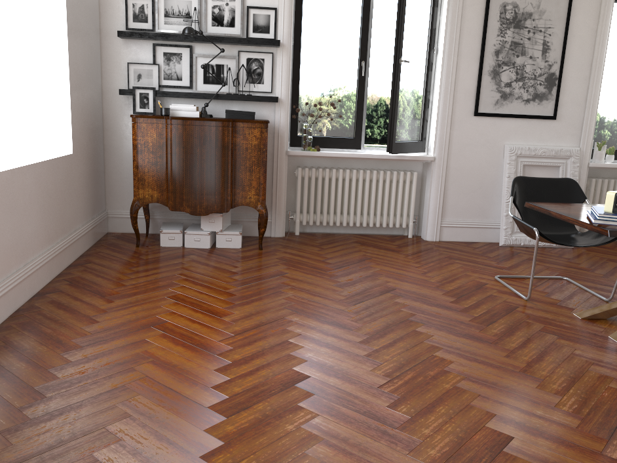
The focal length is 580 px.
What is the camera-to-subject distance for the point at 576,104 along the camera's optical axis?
20.2ft

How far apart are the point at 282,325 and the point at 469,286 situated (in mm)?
1785

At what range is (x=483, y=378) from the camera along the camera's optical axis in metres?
3.00

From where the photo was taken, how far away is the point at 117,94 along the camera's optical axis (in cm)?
570

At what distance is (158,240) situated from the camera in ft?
18.8

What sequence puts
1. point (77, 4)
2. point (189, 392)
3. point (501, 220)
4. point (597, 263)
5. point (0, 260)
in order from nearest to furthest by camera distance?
point (189, 392)
point (0, 260)
point (77, 4)
point (597, 263)
point (501, 220)

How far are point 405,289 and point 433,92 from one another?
8.76 feet

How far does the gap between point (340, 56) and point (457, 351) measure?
377 cm

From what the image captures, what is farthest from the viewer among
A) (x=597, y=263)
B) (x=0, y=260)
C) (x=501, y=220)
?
(x=501, y=220)

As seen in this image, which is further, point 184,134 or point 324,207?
point 324,207

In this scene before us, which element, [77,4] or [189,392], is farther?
[77,4]

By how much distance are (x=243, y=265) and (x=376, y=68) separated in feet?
17.4

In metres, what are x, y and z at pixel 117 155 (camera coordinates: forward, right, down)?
(5.82, -1.91, -0.76)

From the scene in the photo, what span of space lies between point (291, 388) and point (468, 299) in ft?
6.57

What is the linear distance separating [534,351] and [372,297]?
1232mm

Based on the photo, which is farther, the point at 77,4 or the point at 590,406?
the point at 77,4

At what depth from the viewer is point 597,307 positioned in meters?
4.05

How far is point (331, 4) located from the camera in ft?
19.6

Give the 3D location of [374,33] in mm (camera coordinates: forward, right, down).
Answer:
(9046, 1016, -3057)

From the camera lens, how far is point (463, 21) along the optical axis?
586 centimetres

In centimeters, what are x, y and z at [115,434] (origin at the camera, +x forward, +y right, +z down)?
(233, -78, 82)

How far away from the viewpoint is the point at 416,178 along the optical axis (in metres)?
6.27

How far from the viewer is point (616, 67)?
6.39m
